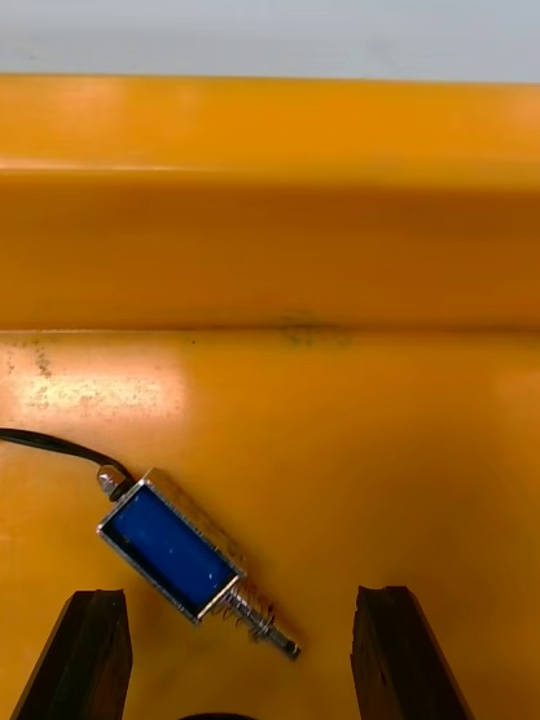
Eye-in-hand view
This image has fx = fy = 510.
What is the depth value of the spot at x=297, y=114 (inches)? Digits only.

2.6

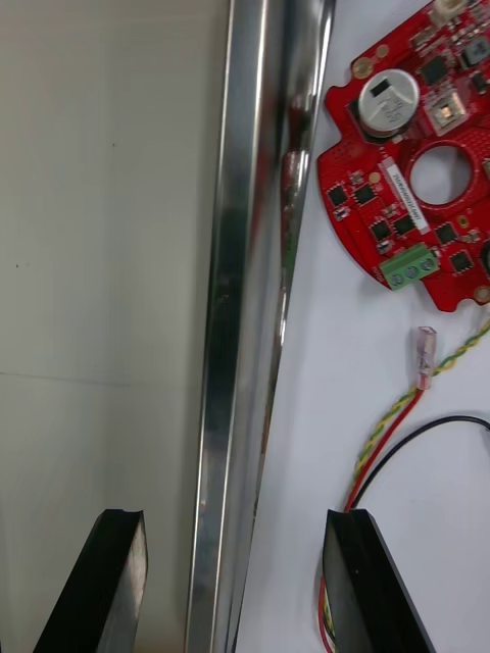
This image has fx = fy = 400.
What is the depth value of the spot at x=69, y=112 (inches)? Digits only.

5.6

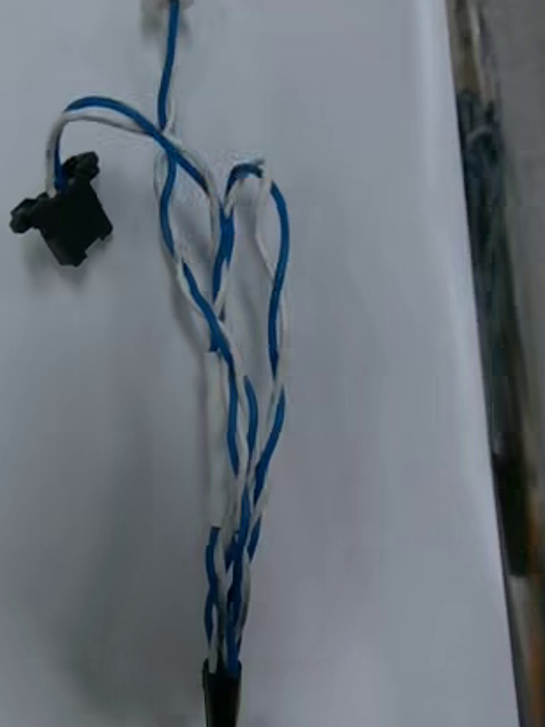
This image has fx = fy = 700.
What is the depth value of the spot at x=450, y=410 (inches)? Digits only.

4.3

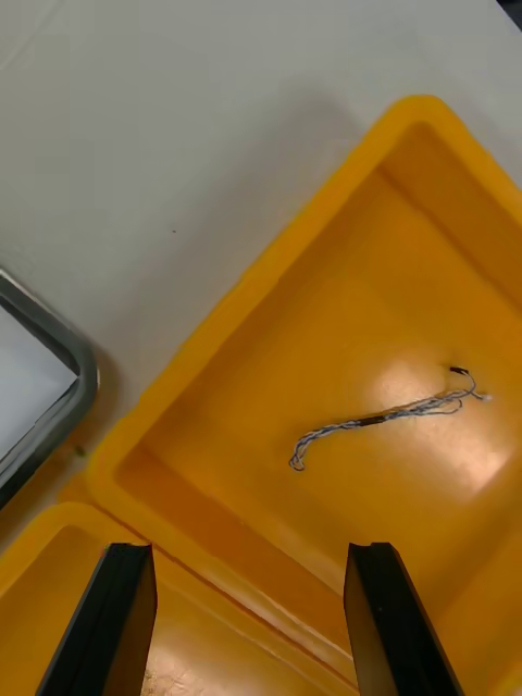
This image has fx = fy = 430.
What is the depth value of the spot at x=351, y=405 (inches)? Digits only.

13.0

